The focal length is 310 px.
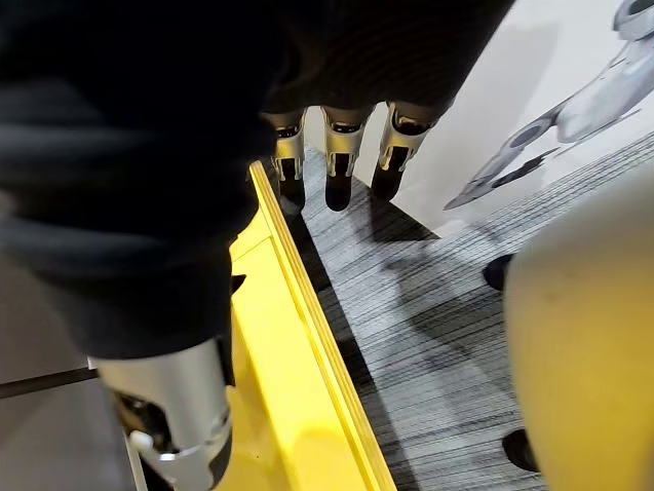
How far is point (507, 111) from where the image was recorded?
0.742 ft

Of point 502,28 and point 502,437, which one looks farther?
point 502,437

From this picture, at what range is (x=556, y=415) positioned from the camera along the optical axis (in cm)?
15.2

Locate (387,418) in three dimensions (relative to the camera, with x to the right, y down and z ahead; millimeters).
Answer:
(120, 348, 613)

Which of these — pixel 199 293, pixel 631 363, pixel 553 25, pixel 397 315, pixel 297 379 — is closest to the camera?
pixel 199 293

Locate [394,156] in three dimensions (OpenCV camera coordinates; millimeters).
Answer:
(30, -39, 141)

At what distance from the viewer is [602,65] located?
0.208 m

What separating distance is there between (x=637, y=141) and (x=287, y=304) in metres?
0.558

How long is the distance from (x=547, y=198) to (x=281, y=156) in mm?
526

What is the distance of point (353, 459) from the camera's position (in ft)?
1.416

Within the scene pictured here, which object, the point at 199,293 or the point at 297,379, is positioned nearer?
the point at 199,293

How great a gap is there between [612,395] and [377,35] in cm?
16.9

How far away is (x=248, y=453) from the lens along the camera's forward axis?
500 millimetres

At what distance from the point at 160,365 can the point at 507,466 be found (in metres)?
0.665

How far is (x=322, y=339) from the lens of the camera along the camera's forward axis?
49.1cm

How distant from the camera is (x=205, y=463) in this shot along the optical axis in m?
0.079

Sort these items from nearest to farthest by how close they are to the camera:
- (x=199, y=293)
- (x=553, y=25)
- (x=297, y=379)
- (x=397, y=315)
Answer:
(x=199, y=293), (x=553, y=25), (x=297, y=379), (x=397, y=315)

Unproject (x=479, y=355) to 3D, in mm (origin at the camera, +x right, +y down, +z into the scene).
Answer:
(266, 194, 545)

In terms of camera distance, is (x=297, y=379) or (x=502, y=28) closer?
(x=502, y=28)

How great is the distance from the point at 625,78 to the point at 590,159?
265 millimetres

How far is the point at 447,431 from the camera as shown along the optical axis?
561 millimetres

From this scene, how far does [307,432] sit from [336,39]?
519 mm

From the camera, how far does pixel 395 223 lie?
0.631 metres
